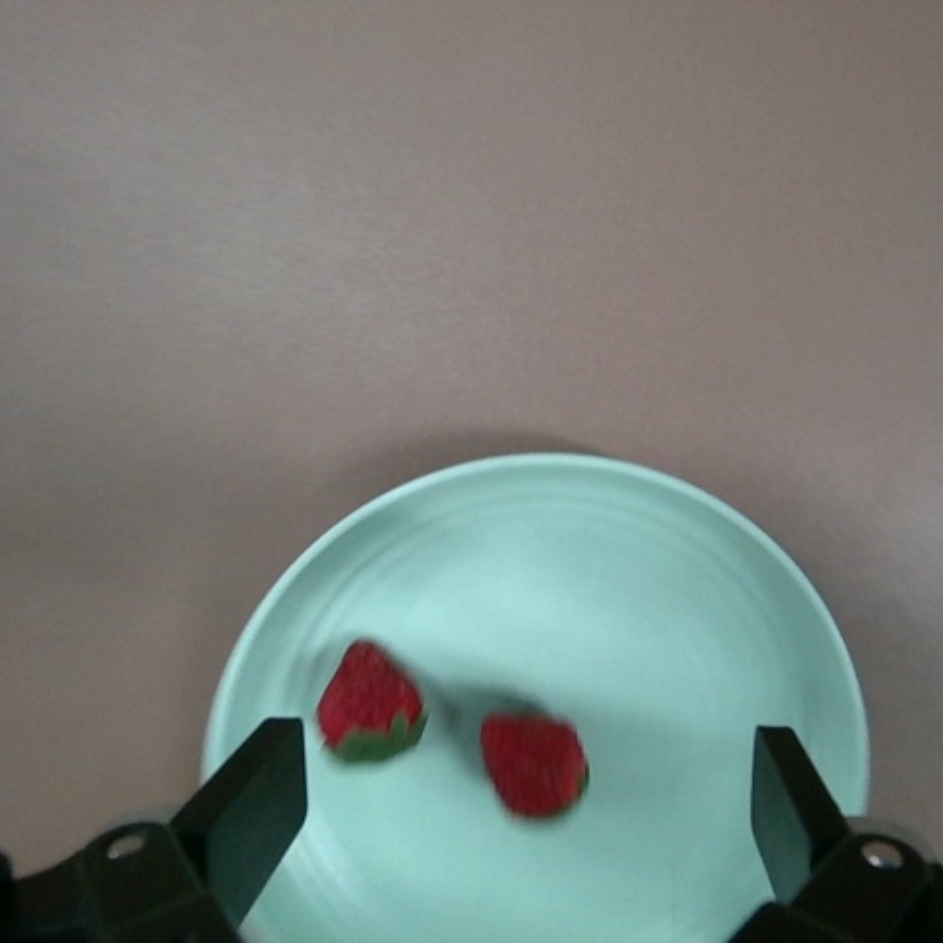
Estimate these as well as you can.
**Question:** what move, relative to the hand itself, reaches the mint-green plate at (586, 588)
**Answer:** 1.3 centimeters right, then 2.0 centimeters up, then 8.3 centimeters forward

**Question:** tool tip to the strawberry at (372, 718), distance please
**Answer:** 7.4 centimeters

